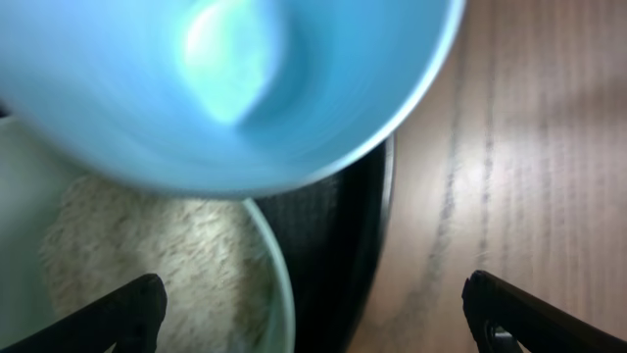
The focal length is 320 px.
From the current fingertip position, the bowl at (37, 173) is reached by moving 0.11 m to the left, 0.02 m up and 0.04 m forward.
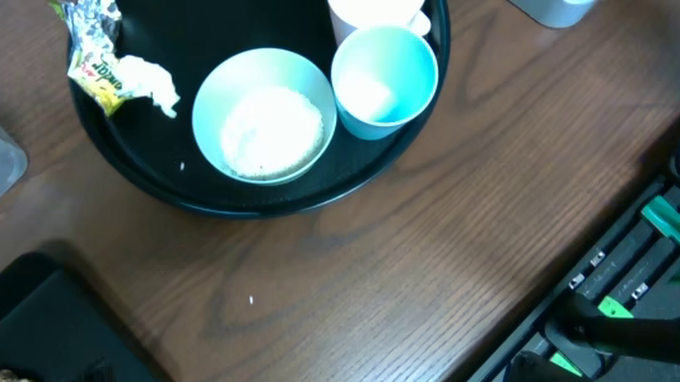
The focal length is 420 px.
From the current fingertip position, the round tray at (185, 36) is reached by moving 0.13 m to the left, 0.07 m up and 0.38 m forward.
